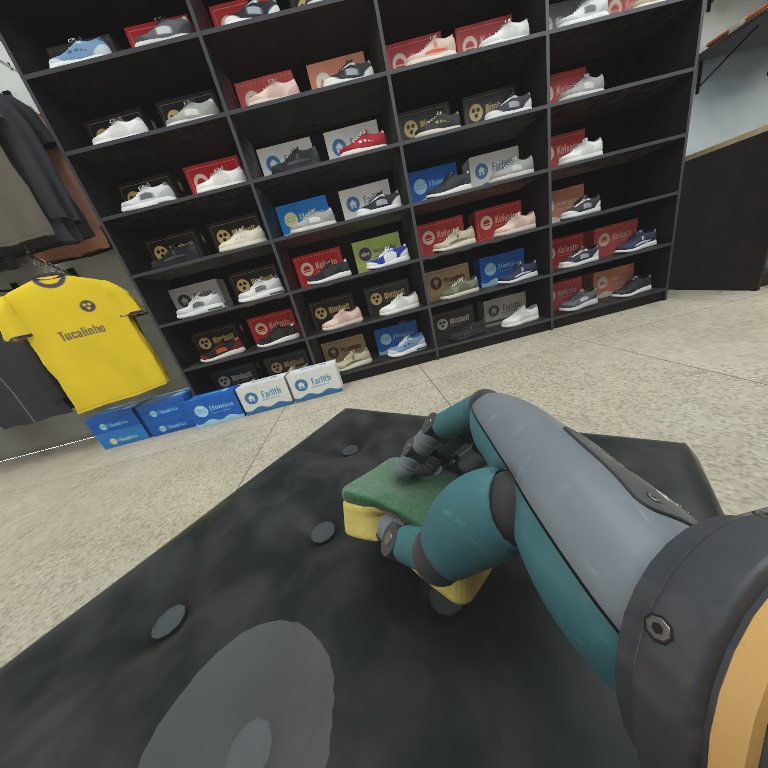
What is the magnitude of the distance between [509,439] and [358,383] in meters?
1.818

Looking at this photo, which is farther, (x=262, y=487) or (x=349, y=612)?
(x=262, y=487)

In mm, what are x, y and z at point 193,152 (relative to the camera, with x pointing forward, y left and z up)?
(1614, 1135, 1380)

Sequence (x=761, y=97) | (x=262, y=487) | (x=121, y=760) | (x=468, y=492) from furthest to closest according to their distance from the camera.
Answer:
(x=761, y=97)
(x=262, y=487)
(x=121, y=760)
(x=468, y=492)

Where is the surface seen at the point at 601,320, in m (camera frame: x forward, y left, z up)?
(1.900, -1.526, 0.445)

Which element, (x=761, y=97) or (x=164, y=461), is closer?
(x=164, y=461)

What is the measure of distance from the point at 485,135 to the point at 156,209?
1.973 m

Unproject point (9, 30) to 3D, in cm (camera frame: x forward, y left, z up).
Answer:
(126.2, 174.5, 164.7)

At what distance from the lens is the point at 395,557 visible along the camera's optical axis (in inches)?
5.27

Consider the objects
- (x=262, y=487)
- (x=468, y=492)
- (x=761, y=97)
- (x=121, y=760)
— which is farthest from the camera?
(x=761, y=97)

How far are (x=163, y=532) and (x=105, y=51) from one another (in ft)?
7.383

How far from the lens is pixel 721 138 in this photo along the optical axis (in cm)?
194.8

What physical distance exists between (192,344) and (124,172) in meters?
1.058

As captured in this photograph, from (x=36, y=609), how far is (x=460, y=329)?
2218 mm

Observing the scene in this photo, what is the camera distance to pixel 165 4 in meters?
1.399

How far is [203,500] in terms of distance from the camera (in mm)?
1069

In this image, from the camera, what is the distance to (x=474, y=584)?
135 mm

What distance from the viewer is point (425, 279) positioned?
1.758 m

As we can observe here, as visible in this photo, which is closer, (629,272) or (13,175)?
(13,175)

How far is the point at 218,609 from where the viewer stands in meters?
0.196

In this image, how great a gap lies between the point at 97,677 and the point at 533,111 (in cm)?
239.9

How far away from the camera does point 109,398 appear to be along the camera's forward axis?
1637mm

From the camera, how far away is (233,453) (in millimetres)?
1376
